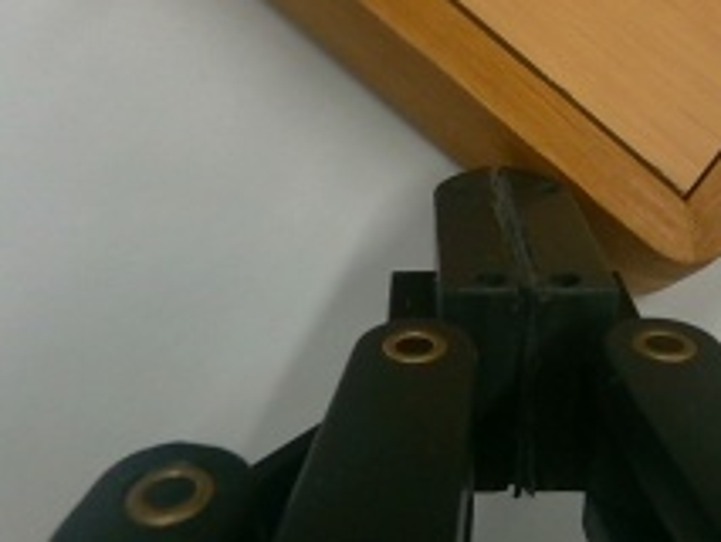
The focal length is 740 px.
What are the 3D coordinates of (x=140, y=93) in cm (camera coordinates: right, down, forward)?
(-3.3, -2.7, 11.6)

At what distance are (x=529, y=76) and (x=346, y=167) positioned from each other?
0.107ft

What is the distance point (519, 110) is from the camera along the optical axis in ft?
0.306

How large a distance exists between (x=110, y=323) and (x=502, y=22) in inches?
2.67

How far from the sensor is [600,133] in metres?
0.093

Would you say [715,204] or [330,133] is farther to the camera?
[330,133]

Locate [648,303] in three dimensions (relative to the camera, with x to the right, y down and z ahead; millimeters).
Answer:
(42, 5, 104)

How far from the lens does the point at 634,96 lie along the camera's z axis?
94 mm

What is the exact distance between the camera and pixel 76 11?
11.9 cm

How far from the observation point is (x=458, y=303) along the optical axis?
0.244 feet

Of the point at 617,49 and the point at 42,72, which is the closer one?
the point at 617,49

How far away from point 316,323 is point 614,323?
48 mm

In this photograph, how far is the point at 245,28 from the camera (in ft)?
0.393

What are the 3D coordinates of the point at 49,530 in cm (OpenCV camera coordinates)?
(-3.9, 3.3, 9.9)

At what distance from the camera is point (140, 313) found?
0.107 m

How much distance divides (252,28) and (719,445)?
3.75 inches

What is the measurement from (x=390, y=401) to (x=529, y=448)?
23mm

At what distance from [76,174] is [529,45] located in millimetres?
67

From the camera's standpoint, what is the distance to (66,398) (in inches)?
4.08

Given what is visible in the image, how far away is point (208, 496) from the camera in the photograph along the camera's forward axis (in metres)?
0.056
